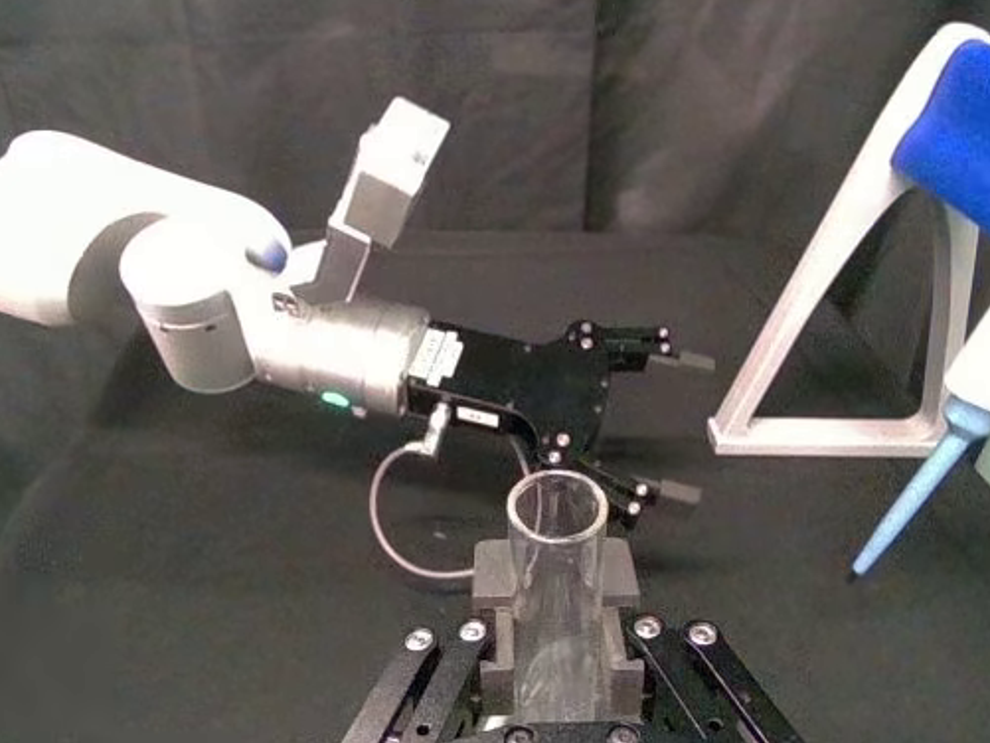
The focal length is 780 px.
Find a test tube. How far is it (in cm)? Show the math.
Location: (558, 508)
Edge pixels: (514, 596), (601, 596)
Apparent span = 601 - 514 = 87 px
True span: about 1.6 cm
Distance from the camera = focal length * true span / apparent span = 780 * 1.6 / 87 = 14.3 cm
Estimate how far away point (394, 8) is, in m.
0.706
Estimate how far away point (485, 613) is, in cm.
14.3
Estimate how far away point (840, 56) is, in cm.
72.1
